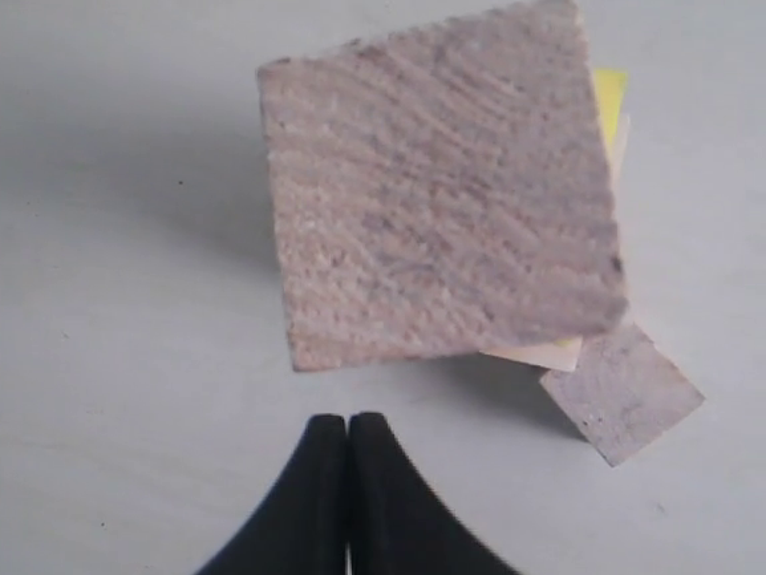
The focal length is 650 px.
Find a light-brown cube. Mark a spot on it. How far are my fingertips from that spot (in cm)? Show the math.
Where the fingertips would meet: at (347, 464), depth ≈ 12.0 cm
Light-brown cube: at (441, 189), depth ≈ 10.3 cm
Ahead = object depth - fingertip depth = 10.3 - 12.0 = -1.7 cm
Right of the fingertips ≈ 1.5 cm
Down from the fingertips ≈ -4.8 cm
Distance = √(ahead² + right² + down²) = √((-1.7)² + 1.5² + (-4.8)²) = 5.3 cm
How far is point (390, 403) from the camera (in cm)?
28.8
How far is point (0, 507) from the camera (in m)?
0.33
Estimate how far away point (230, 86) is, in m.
0.31
